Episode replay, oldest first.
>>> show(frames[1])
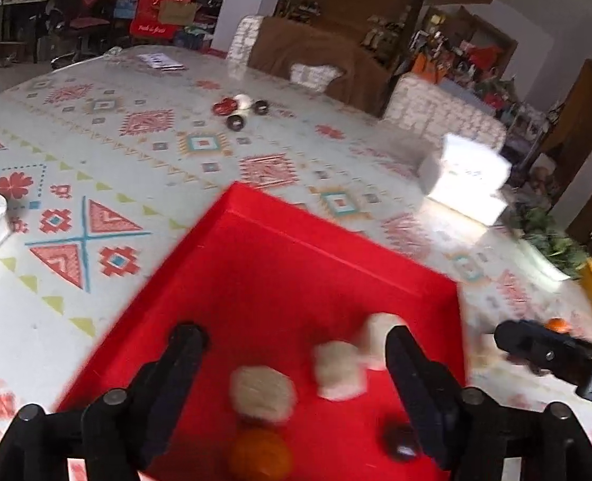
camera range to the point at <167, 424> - 0.07 metres
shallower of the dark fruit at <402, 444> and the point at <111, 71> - the dark fruit at <402, 444>
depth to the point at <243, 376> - 0.17 metres
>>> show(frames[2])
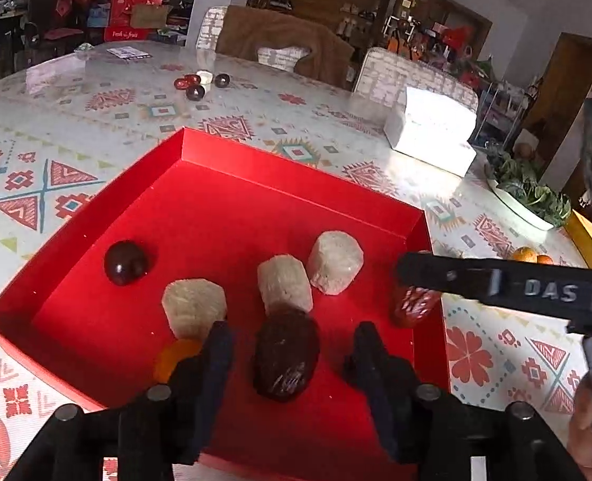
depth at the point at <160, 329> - 0.16 metres
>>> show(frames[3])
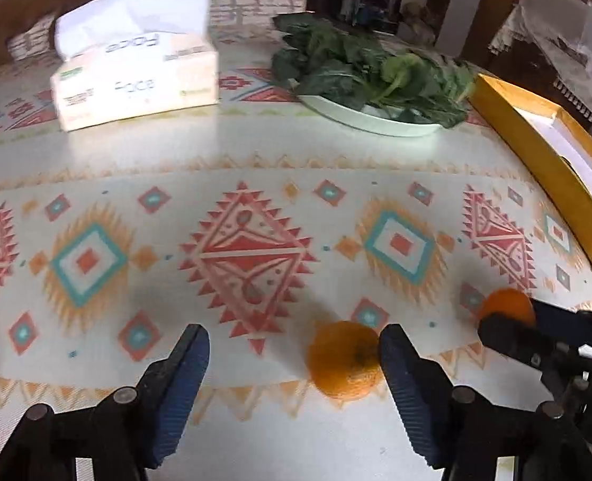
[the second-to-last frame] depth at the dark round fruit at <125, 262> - 0.16 metres
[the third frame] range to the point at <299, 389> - 0.13 metres
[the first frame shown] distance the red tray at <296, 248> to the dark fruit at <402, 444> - 0.18 metres
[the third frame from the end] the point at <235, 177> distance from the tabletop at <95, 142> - 0.18 metres
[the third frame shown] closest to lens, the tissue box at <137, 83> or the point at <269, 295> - the point at <269, 295>
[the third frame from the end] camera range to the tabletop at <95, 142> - 0.31 metres
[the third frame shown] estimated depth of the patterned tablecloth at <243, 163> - 0.21 metres
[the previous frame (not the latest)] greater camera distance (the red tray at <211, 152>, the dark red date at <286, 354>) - the red tray
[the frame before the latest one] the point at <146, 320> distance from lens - 0.16 metres
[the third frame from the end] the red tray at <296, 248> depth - 0.29 metres
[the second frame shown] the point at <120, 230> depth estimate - 0.20 metres
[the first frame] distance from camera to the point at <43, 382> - 0.14 metres
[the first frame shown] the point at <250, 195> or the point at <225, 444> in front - the point at <225, 444>
